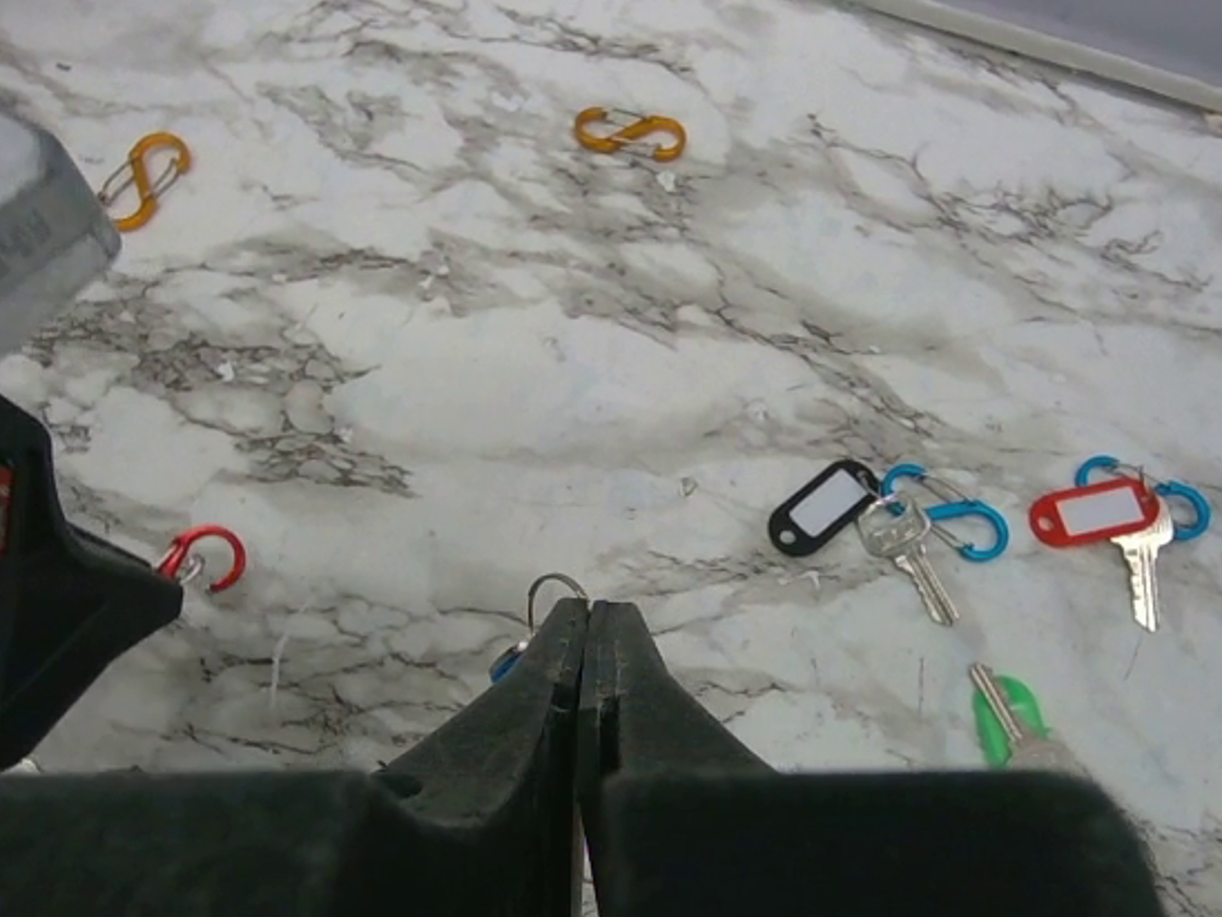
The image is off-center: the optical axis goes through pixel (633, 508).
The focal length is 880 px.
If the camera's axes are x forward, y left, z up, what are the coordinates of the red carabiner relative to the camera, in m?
(0.308, 0.160, -0.014)

